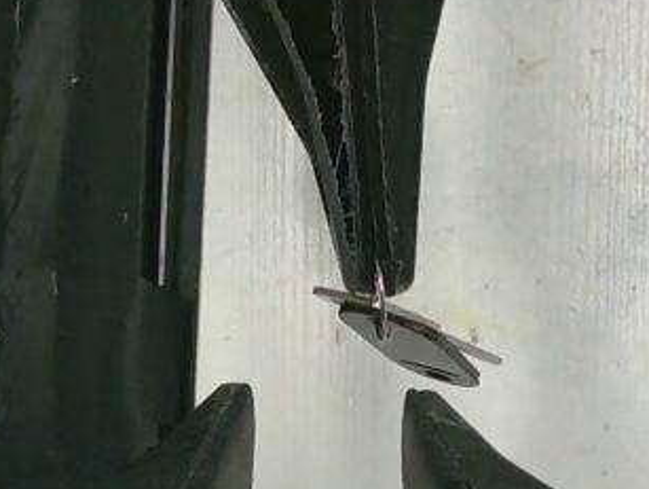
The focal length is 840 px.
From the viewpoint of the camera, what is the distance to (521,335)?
0.298 m

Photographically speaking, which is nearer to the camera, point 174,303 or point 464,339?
point 464,339

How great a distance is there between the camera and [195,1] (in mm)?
350

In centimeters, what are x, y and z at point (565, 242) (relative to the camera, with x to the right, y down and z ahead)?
(8.7, -0.1, 29.9)

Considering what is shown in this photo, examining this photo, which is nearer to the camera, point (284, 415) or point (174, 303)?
point (284, 415)

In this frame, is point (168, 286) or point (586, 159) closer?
point (586, 159)

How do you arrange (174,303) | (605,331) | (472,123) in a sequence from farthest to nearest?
(174,303) → (472,123) → (605,331)

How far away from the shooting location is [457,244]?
1.011 ft

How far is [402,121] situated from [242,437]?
57 mm

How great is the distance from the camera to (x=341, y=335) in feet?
1.032

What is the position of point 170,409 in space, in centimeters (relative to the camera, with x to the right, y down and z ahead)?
(-6.2, 6.6, 33.2)

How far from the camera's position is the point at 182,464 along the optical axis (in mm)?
103

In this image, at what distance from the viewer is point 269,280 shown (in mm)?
325

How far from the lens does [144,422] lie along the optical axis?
0.331m

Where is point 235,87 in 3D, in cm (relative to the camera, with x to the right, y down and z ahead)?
(-3.5, -6.2, 33.9)

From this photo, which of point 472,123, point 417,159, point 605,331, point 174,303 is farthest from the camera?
point 174,303

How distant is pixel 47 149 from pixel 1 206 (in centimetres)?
3.1

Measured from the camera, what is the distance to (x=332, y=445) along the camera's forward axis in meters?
0.309

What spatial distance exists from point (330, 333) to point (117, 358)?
0.294 ft

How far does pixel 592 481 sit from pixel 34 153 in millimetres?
257

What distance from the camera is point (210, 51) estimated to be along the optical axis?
345mm

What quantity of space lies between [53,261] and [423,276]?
154 millimetres

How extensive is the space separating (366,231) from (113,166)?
0.228 meters
